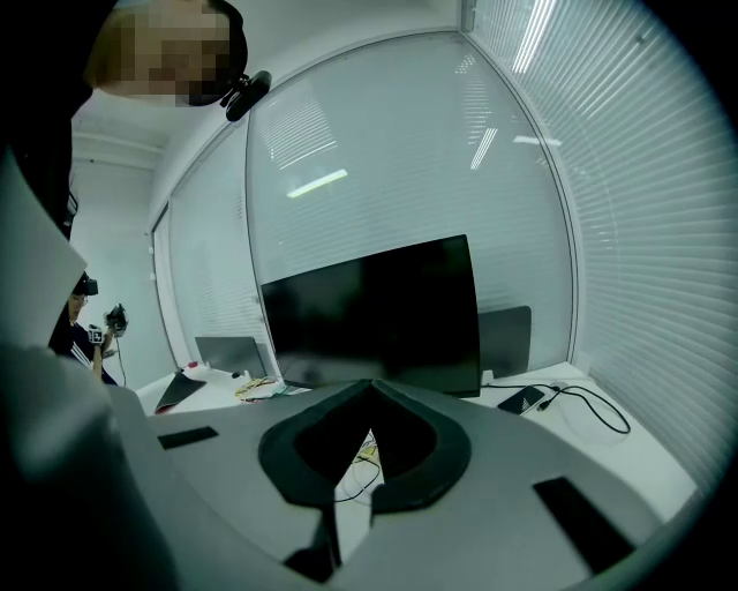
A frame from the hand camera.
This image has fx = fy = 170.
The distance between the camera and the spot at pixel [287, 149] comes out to 0.602 m.
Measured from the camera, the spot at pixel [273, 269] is 0.688 m away.
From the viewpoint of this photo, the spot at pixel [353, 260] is 0.408 m away.
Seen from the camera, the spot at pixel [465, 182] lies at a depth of 0.457 m.
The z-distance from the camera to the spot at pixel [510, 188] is 0.418 m.
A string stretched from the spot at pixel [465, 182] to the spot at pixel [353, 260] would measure 0.434 m.
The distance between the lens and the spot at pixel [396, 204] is 0.525 m.
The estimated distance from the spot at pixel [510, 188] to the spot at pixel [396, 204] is 0.380 m.
